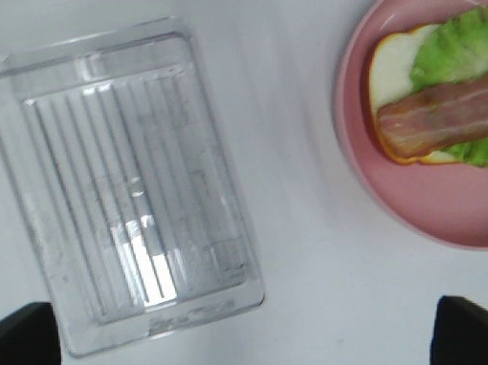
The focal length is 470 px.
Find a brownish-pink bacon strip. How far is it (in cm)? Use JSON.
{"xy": [444, 115], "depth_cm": 33.1}
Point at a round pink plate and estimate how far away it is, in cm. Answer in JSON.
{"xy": [461, 204], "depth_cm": 36.5}
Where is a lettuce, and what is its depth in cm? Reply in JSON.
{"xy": [487, 38], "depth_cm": 34.1}
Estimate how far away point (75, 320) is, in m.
0.345
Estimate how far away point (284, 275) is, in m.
0.360
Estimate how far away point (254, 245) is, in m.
0.357
